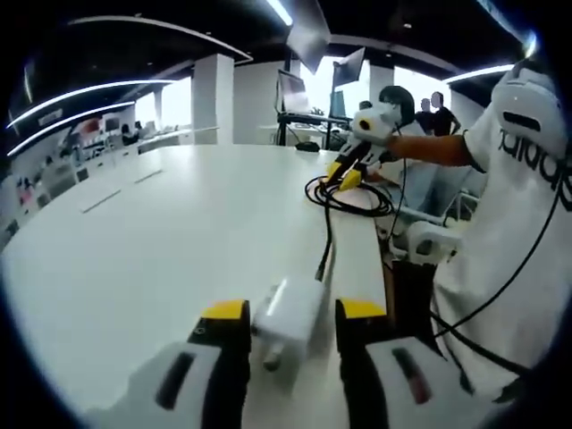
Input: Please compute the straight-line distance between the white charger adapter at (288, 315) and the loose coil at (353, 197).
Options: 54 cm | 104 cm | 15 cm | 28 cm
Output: 28 cm
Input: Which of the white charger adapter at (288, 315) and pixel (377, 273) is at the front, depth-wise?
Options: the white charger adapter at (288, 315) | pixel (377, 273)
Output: the white charger adapter at (288, 315)
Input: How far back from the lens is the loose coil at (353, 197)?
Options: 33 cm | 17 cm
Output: 33 cm
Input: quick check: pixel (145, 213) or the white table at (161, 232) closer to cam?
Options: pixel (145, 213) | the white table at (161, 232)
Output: the white table at (161, 232)
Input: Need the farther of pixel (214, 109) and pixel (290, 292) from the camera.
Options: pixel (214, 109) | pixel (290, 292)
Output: pixel (214, 109)
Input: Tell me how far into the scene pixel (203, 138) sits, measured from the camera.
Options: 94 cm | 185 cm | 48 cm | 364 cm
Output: 364 cm
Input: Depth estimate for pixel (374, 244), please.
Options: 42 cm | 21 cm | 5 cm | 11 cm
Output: 21 cm
